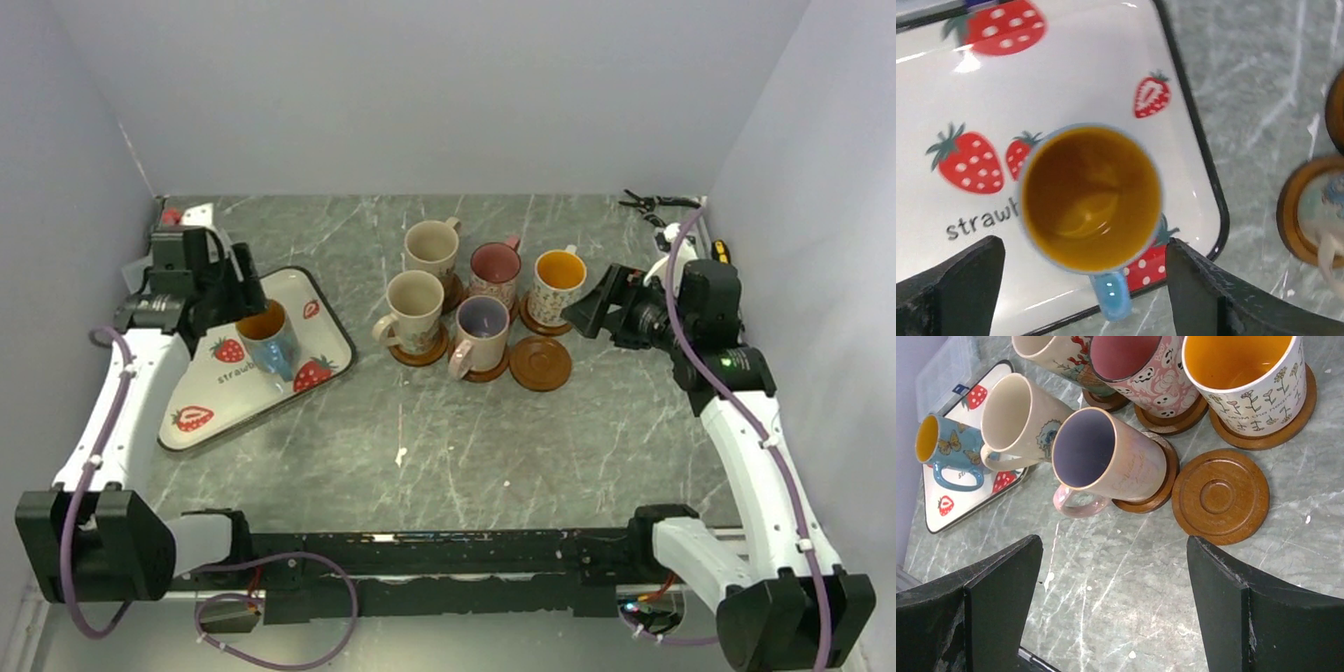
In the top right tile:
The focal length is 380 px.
**Question:** Please report the distance between the fingertips and the blue cup at <1090, 201>.
A. 11.2cm B. 16.5cm C. 5.1cm D. 7.6cm
**Answer:** B. 16.5cm

